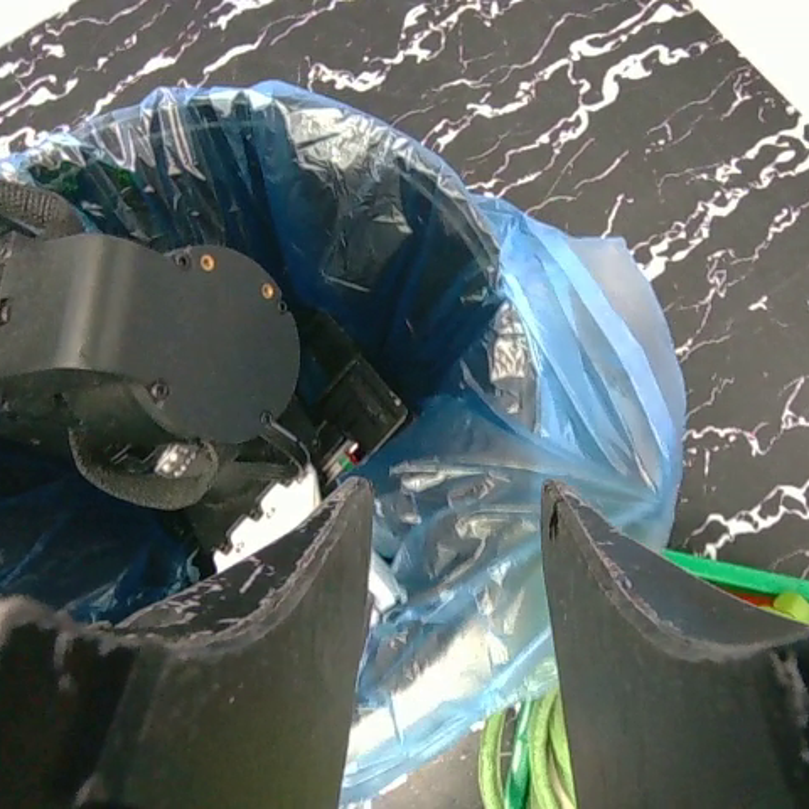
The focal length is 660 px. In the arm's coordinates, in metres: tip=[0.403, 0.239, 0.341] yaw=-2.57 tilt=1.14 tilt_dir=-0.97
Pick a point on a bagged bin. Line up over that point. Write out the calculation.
Bagged bin: at (514, 332)
Where the gripper would land: (470, 518)
Gap right in the image ≈ 0.013 m
Gap up in the image ≈ 0.056 m
Image right, in the arm's axes = (cos(yaw), sin(yaw)) = (cos(-2.57), sin(-2.57)) = (-0.841, -0.541)
Image up, in the arm's axes = (-sin(yaw), cos(yaw)) = (0.541, -0.841)
Move = gap right × image right + gap up × image up = 0.013 × (-0.841, -0.541) + 0.056 × (0.541, -0.841) = (0.019, -0.054) m
Target = tip + move = (0.403, 0.239) + (0.019, -0.054) = (0.422, 0.185) m
Distance to move = √(0.019² + (-0.054)²) = 0.057 m
Lined up to begin with (within 0.02 m)? 0.057 ≥ 0.02, so no
